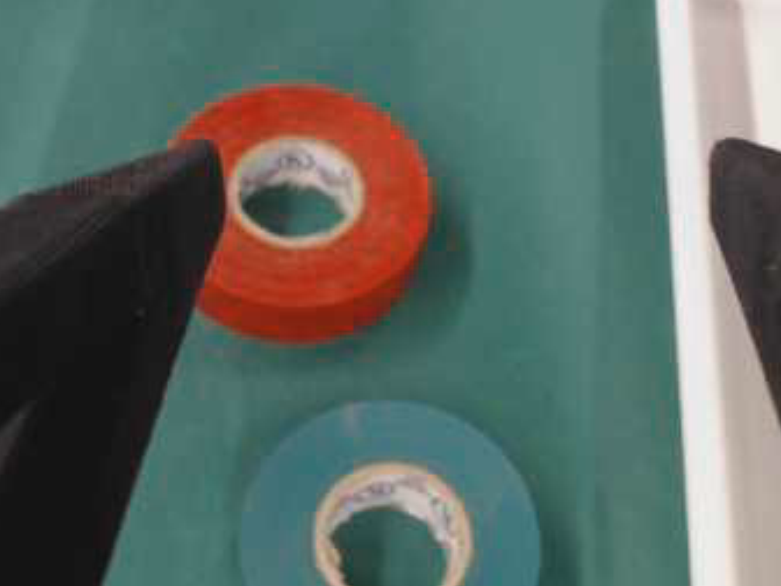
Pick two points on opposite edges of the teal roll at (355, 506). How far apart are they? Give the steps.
Physical span: about 6.8 cm
Opposite edges: (242, 506), (535, 506)
Apparent span = 535 - 242 = 293 px
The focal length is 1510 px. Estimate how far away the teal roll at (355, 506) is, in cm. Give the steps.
Depth = focal length * physical span / apparent span = 1510 * 6.8 / 293 = 35.0 cm
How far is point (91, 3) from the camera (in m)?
0.44
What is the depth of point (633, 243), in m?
0.42
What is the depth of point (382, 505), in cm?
35.8
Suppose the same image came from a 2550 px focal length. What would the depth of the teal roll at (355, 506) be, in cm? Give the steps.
Depth = focal length * physical span / apparent span = 2550 * 6.8 / 293 = 59.2 cm
